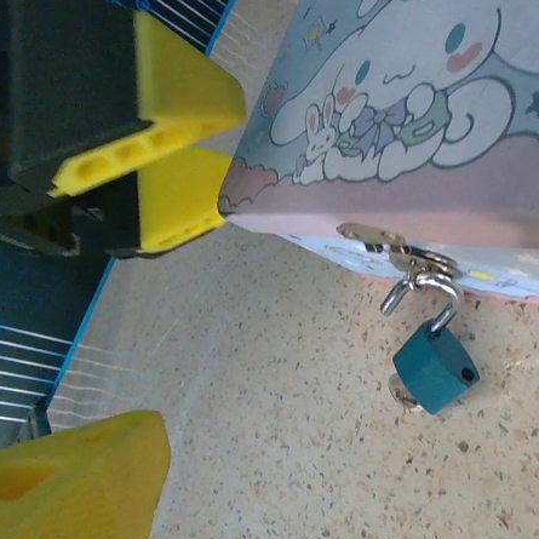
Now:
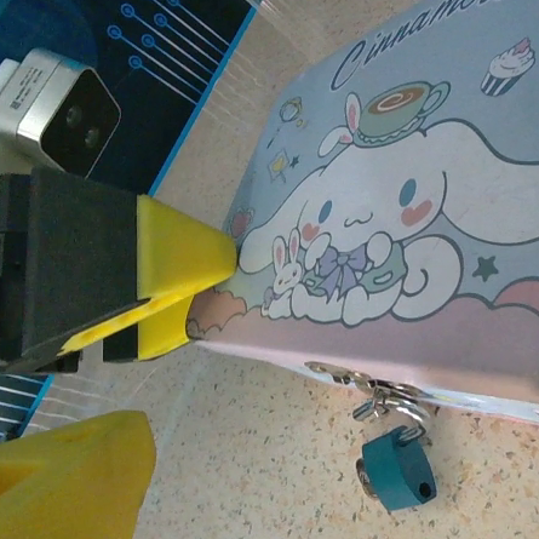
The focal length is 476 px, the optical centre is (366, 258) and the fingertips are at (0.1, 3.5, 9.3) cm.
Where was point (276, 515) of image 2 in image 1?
[314, 433]
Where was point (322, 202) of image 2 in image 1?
[360, 64]
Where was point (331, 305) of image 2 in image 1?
[366, 163]
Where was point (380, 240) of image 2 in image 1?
[422, 91]
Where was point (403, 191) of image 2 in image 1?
[450, 38]
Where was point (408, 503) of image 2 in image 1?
[452, 395]
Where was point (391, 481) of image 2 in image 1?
[431, 375]
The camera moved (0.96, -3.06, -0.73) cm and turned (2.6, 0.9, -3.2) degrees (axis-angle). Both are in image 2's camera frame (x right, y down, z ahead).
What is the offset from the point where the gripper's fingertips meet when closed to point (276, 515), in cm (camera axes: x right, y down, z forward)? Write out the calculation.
Match in image 1: (314, 433)
Lens distortion: small
Without the rotation = (314, 433) rotated by (-2.6, -0.9, 3.2) degrees = (295, 455)
Shift in y = 455 − 515 = -60 px
Pixels from centre = 455 − 258 = 197 px
Depth = (focal length × move down − pixels from centre × move ahead) / shift = (476 × (-3.06) − 197 × (-0.73)) / (-60) = (-1456.56 − (-143.81)) / (-60) = -1312.75 / (-60) = 21.9 cm
Right of the camera = (x − centre x) × depth / focal length = (276 − 366) × 21.9 / 476 = -4.1 cm
Down from the camera = (y − centre y) × depth / focal length = (515 − 258) × 21.9 / 476 = 11.8 cm
From the fingertips = (right, down, depth) − fingertips = (-4.1, 11.8, 21.9) − (0.1, 3.5, 9.3) = (-4.2, 8.3, 12.6) cm
Would closing now pinch that exact spot? no
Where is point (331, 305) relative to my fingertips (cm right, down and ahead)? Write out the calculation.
Match in image 1: (366, 163)
Lens distortion: small
Without the rotation = (366, 163) rotated by (-2.6, -0.9, 3.2) degrees = (363, 185)
Shift in y = 185 − 305 = -120 px
Pixels from centre = 185 − 258 = -73 px
Depth = (focal length × move down − pixels from centre × move ahead) / shift = (476 × (-3.06) − (-73) × (-0.73)) / (-120) = (-1456.56 − 53.29) / (-120) = -1509.85 / (-120) = 12.6 cm
Right of the camera = (x − centre x) × depth / focal length = (331 − 366) × 12.6 / 476 = -0.9 cm
Down from the camera = (y − centre y) × depth / focal length = (305 − 258) × 12.6 / 476 = 1.2 cm
From the fingertips = (right, down, depth) − fingertips = (-0.9, 1.2, 12.6) − (0.1, 3.5, 9.3) = (-1.0, -2.3, 3.3) cm
Would closing now pinch that exact spot? no
